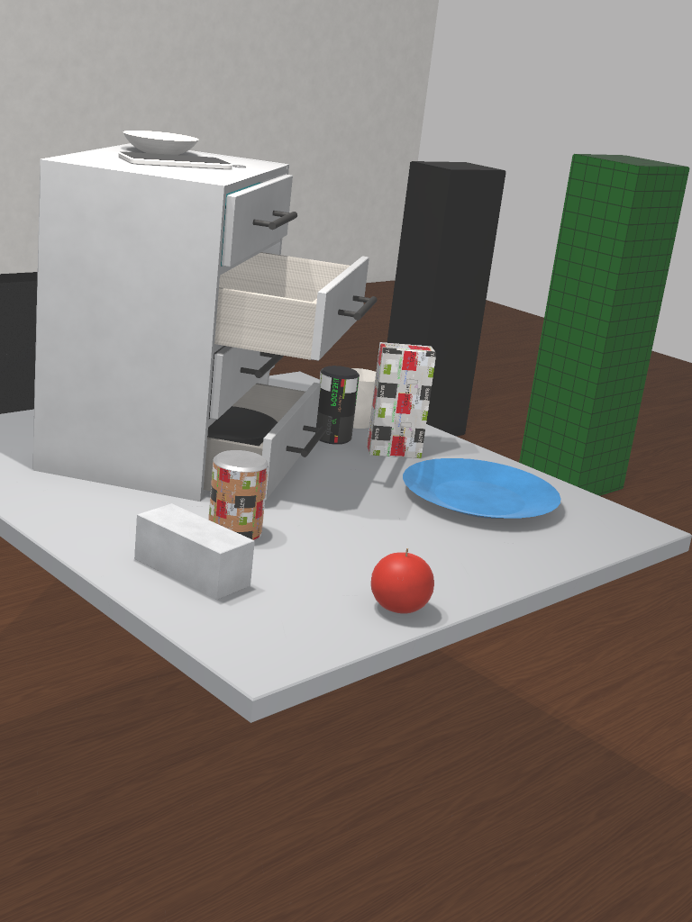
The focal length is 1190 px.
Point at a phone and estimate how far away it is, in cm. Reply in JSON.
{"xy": [174, 160], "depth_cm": 168.8}
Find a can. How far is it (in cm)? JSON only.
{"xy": [337, 403], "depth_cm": 198.5}
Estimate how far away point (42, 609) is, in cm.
288.4
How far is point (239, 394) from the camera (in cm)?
177.9
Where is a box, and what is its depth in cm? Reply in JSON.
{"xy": [194, 550], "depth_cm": 143.7}
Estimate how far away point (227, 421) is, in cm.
196.1
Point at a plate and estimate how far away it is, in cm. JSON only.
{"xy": [481, 488], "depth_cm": 188.3}
